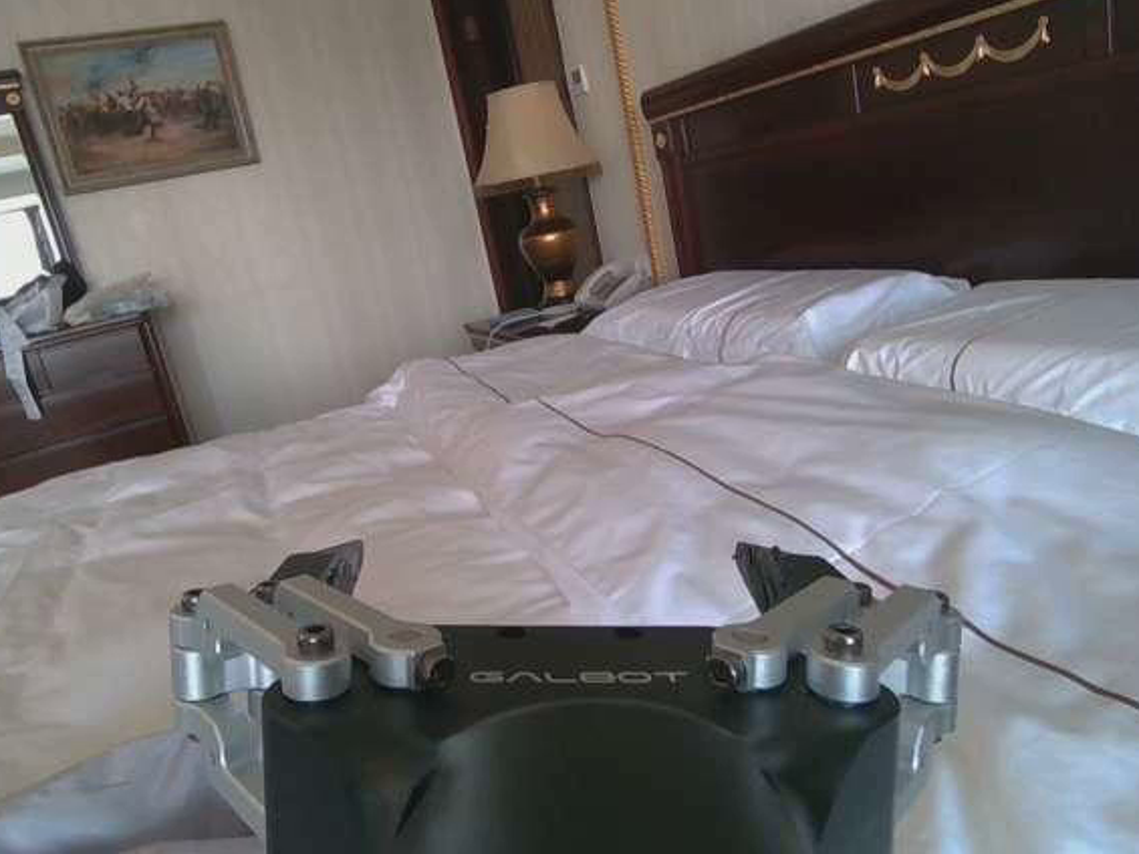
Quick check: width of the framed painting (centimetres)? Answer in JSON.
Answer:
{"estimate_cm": 81}
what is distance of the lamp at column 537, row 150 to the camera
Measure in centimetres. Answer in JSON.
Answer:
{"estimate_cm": 251}
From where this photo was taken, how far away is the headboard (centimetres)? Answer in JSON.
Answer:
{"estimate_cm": 141}
